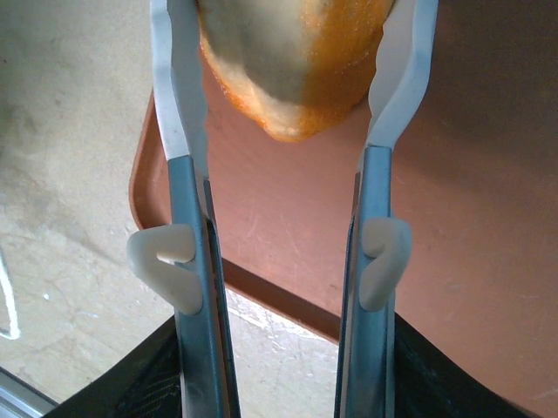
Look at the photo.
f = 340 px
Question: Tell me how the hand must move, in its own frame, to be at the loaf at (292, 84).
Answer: 0.2 cm to the right / 5.6 cm up / 5.6 cm forward.

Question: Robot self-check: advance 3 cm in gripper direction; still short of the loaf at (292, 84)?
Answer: Yes.

